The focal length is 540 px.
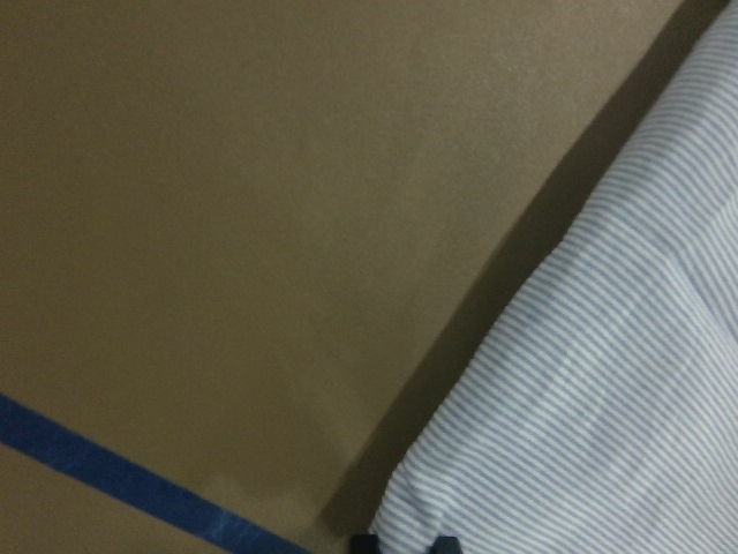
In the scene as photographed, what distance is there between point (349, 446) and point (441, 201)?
0.248 feet

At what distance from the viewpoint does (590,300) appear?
0.160m

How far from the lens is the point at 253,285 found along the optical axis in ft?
0.447

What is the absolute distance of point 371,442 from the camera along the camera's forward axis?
16.0 cm

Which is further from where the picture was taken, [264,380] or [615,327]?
[615,327]

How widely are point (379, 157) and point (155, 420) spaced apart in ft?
0.295

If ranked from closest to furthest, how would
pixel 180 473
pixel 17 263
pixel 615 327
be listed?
pixel 17 263, pixel 180 473, pixel 615 327

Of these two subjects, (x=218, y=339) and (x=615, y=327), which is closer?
(x=218, y=339)

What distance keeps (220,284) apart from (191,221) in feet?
0.056

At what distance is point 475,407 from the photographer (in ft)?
0.513

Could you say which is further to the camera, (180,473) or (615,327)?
(615,327)

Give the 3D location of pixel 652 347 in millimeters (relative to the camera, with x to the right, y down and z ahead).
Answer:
(90, 22, 171)

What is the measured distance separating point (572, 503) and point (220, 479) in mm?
108

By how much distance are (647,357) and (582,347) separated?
0.090 ft

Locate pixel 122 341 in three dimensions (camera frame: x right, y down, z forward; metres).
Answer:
(-0.060, 0.015, 0.130)

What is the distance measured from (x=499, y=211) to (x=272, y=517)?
0.364 ft

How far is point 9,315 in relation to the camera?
0.121 meters

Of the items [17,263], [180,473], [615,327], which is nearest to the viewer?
[17,263]

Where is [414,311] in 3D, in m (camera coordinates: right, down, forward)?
(0.013, 0.009, 0.155)

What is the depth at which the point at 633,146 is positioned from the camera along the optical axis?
6.69 inches

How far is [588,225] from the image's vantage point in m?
0.163

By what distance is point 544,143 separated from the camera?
161 millimetres

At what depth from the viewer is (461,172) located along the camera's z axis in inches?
5.99
